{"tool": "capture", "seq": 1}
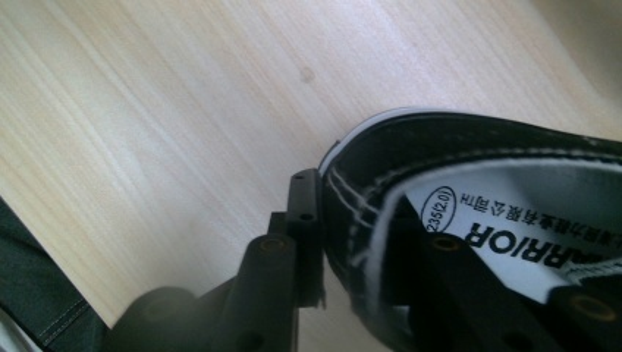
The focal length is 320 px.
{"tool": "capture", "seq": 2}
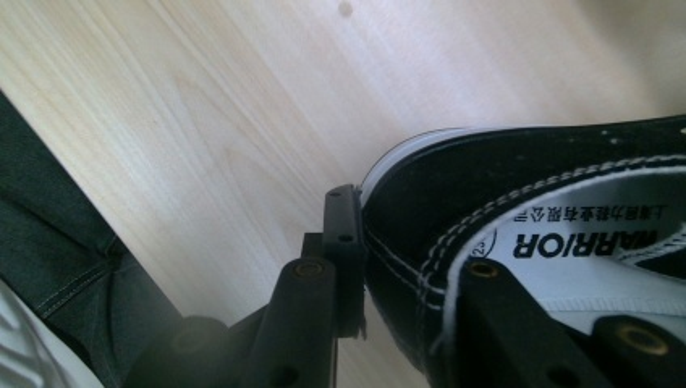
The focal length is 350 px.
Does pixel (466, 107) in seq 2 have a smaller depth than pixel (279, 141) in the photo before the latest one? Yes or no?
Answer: no
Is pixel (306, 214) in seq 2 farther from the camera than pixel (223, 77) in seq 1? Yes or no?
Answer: yes
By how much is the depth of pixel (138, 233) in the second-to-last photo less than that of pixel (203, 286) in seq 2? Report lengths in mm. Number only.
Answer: 25
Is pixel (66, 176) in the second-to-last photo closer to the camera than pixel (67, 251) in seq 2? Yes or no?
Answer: yes
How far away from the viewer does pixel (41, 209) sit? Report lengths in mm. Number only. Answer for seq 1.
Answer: 151
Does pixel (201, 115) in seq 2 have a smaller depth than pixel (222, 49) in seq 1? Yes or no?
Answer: no
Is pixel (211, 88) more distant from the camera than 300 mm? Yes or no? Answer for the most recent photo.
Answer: no
